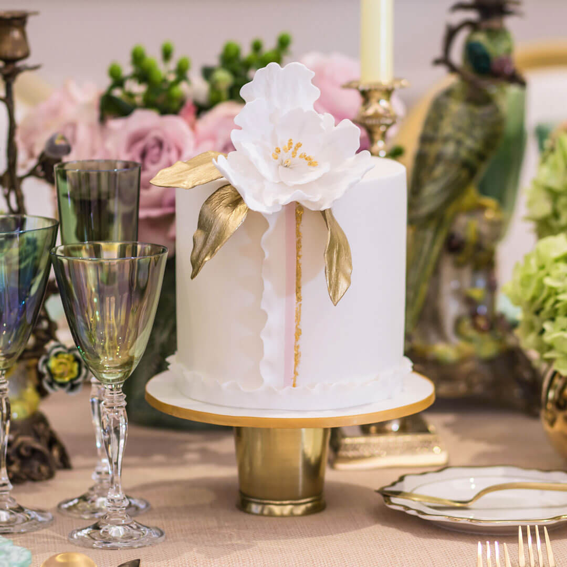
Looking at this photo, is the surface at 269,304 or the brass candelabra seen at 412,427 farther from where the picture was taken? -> brass candelabra seen at 412,427
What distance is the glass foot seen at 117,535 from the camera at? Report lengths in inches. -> 32.4
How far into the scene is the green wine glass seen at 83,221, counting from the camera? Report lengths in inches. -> 35.1
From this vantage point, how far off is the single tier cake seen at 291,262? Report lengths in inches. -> 32.0
